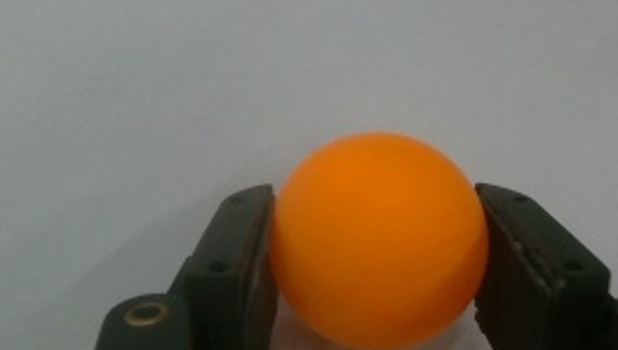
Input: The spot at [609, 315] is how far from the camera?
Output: 6.5 cm.
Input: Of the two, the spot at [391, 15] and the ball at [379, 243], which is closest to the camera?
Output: The ball at [379, 243].
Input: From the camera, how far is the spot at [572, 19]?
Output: 18.0 cm.
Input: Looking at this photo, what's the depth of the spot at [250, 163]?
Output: 13.0 cm.
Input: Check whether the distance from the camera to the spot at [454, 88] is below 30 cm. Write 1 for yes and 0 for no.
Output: 1
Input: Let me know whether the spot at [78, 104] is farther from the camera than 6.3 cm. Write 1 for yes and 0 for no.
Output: 1
